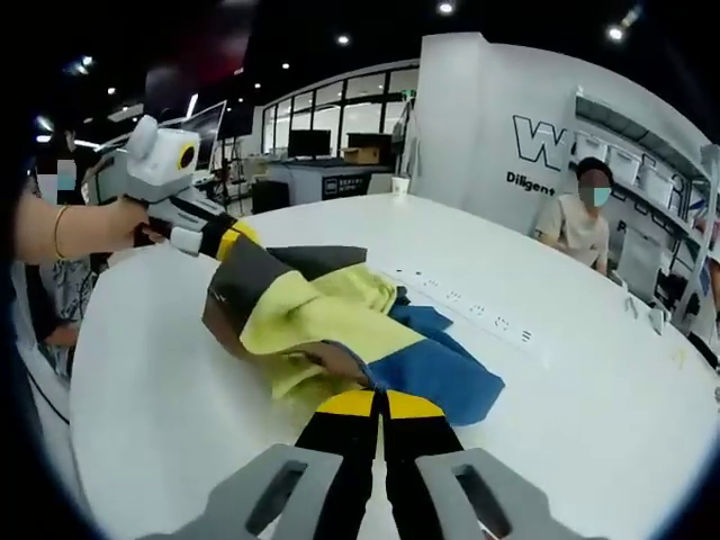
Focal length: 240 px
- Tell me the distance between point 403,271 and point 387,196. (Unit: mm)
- 639 mm.
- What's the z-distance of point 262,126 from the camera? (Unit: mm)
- 4721 mm.
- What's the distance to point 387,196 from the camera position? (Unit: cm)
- 94.5 cm.
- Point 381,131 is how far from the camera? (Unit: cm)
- 319.9 cm.
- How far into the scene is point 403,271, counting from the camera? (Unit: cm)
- 40.3 cm.
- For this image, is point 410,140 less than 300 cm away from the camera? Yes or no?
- Yes.
